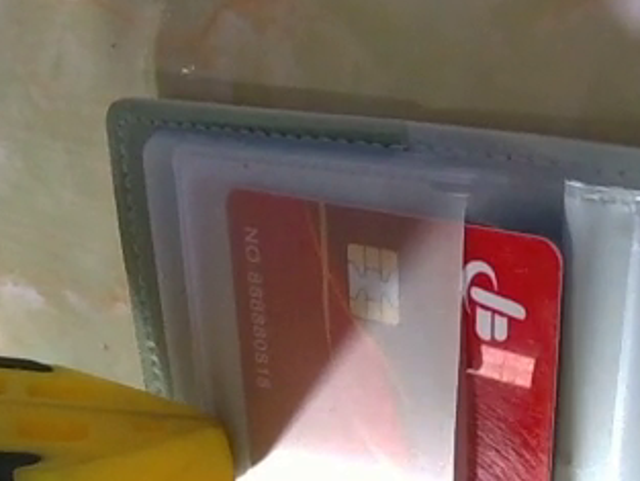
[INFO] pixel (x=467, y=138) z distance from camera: 10 cm
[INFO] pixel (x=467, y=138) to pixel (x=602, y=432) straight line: 4 cm
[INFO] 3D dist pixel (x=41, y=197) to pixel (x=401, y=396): 10 cm
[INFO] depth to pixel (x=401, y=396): 11 cm
